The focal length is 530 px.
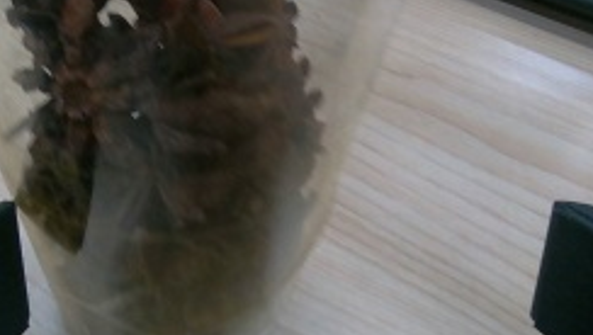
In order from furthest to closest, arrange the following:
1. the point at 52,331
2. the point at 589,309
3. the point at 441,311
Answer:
the point at 441,311 → the point at 52,331 → the point at 589,309

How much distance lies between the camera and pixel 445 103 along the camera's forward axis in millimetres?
198

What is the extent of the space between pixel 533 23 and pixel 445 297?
0.147m

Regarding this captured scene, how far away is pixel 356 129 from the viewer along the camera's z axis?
181 mm

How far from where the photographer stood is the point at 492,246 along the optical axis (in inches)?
6.33

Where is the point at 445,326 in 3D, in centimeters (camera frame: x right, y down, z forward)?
(3.8, 4.2, 14.1)

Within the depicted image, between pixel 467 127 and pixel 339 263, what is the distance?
0.076m

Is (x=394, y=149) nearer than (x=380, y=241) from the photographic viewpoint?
No

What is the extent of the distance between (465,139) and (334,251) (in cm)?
6.8

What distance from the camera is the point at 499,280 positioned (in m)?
0.153

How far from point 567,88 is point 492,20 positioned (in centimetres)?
4.4

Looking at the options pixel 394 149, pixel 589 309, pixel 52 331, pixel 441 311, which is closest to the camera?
pixel 589 309

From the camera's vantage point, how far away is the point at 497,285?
15.2 cm

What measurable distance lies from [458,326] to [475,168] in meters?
0.058

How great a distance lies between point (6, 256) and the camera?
0.076 meters

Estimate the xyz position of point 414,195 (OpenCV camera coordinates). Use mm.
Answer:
(36, 9, 168)

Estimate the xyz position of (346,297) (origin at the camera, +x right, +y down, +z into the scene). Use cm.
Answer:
(1.3, 3.5, 14.2)

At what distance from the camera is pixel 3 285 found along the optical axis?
0.074 meters

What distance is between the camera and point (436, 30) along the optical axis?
226 mm

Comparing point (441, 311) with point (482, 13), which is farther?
point (482, 13)

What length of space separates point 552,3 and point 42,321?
0.233 meters

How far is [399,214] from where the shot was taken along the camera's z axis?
0.533 feet
